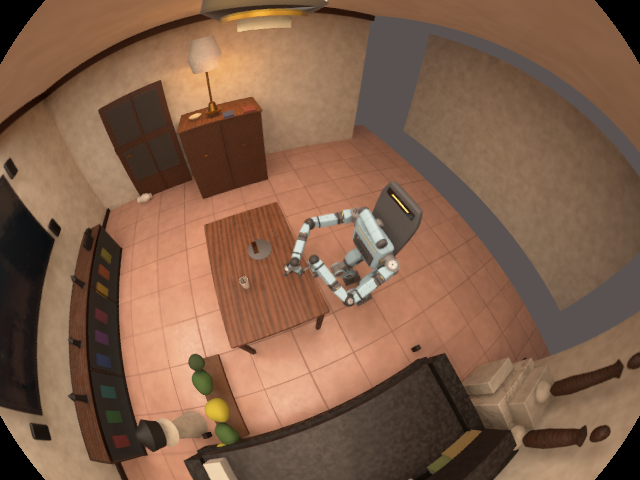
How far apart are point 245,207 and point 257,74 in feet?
7.867

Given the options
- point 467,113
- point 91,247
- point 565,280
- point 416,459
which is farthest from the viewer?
point 467,113

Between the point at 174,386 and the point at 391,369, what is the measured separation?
2604 mm

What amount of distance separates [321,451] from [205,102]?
16.124ft

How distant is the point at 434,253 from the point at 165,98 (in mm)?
5050

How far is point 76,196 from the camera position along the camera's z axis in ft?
7.044

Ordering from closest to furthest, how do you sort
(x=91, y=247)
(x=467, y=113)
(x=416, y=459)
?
(x=416, y=459)
(x=91, y=247)
(x=467, y=113)

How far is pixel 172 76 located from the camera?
7.428 feet

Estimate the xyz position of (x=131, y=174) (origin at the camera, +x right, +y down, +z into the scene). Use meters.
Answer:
(-3.596, -1.250, 2.975)

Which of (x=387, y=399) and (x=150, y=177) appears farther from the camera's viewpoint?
(x=150, y=177)

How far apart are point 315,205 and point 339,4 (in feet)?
11.002

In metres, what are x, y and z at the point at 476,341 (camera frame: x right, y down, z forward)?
(2.216, 1.437, 2.329)

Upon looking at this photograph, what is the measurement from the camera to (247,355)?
7.143 ft

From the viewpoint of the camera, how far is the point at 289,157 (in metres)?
4.375

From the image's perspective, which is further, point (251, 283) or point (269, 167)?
point (269, 167)

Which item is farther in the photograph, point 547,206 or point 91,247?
point 547,206

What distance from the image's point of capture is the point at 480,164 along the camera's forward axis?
3.856 m

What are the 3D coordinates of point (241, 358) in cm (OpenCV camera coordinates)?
(-89.5, 135.1, 214.8)

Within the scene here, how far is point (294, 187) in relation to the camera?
3.816 meters

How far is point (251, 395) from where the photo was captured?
1908 millimetres

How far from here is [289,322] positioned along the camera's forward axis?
171.6 centimetres

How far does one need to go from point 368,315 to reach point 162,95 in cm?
448.8

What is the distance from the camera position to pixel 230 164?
3280 millimetres
